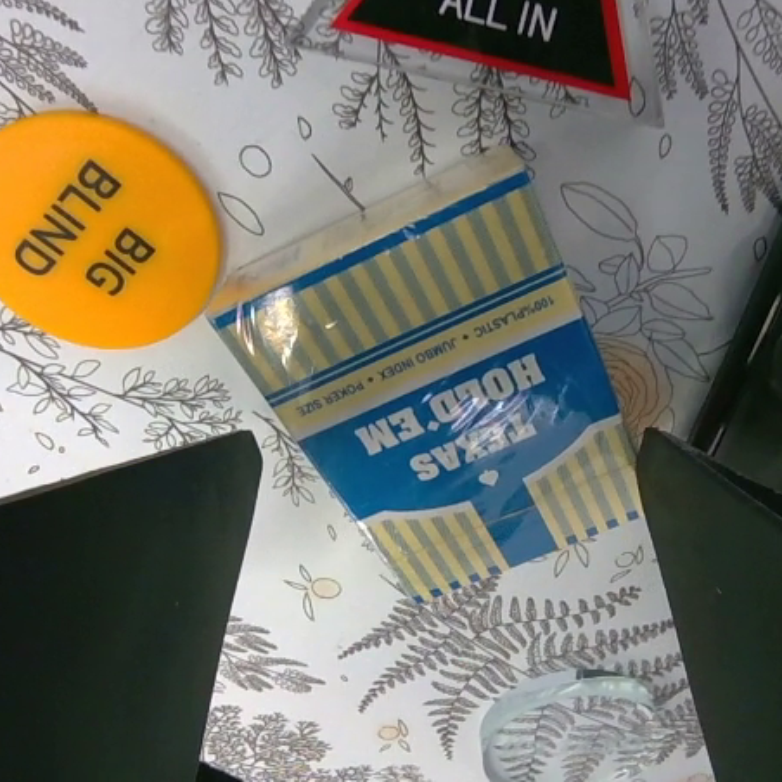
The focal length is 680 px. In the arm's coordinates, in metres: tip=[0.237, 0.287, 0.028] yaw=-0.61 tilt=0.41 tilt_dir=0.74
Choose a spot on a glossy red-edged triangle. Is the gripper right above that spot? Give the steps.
Glossy red-edged triangle: at (530, 12)
Where the gripper would land: (445, 449)
Error right in the image: about 0.016 m
Error up in the image: about 0.086 m
Image right, in the arm's axes = (cos(yaw), sin(yaw)) = (cos(-0.61), sin(-0.61)) = (0.820, -0.573)
Image up, in the arm's axes = (-sin(yaw), cos(yaw)) = (0.573, 0.820)
Move = error right * image right + error up * image up = 0.016 * (0.820, -0.573) + 0.086 * (0.573, 0.820) = (0.062, 0.061) m
New position = tip + move = (0.237, 0.287) + (0.062, 0.061) = (0.299, 0.348) m
Distance to move = sqrt(0.062^2 + 0.061^2) = 0.087 m
Lined up (within 0.02 m)? 0.087 >= 0.02, so no
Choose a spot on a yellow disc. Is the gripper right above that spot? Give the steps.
Yellow disc: at (87, 224)
Where the gripper would land: (445, 449)
Error right in the image: about -0.070 m
Error up in the image: about 0.049 m
Image right, in the arm's axes = (cos(yaw), sin(yaw)) = (cos(-0.61), sin(-0.61)) = (0.820, -0.573)
Image up, in the arm's axes = (-sin(yaw), cos(yaw)) = (0.573, 0.820)
Move = error right * image right + error up * image up = -0.070 * (0.820, -0.573) + 0.049 * (0.573, 0.820) = (-0.029, 0.080) m
New position = tip + move = (0.237, 0.287) + (-0.029, 0.080) = (0.208, 0.367) m
Distance to move = sqrt((-0.029)^2 + 0.080^2) = 0.085 m
Lined up (within 0.02 m)? 0.085 >= 0.02, so no
